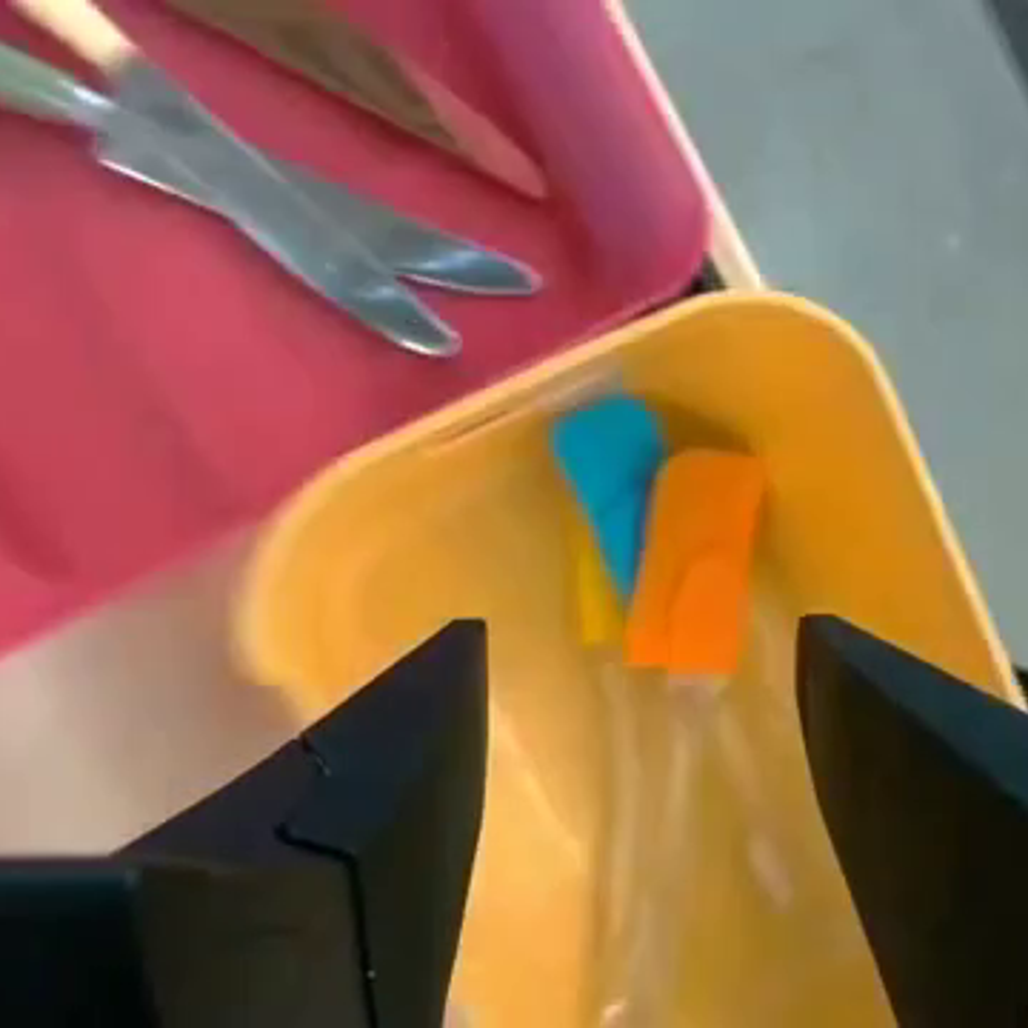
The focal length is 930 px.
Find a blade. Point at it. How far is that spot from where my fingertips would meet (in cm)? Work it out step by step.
Where the fingertips would meet: pixel (662, 665), depth: about 10.9 cm
Blade: pixel (161, 115), depth: about 22.9 cm
Ahead = object depth - fingertip depth = 22.9 - 10.9 = 12.0 cm
Right of the fingertips: about -11.3 cm
Down from the fingertips: about -11.6 cm
Straight-line distance = sqrt(ahead^2 + right^2 + down^2) = sqrt(12.0^2 + (-11.3)^2 + (-11.6)^2) = 20.2 cm
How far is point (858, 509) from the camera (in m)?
0.224
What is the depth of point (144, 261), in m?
0.234
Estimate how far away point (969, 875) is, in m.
0.071
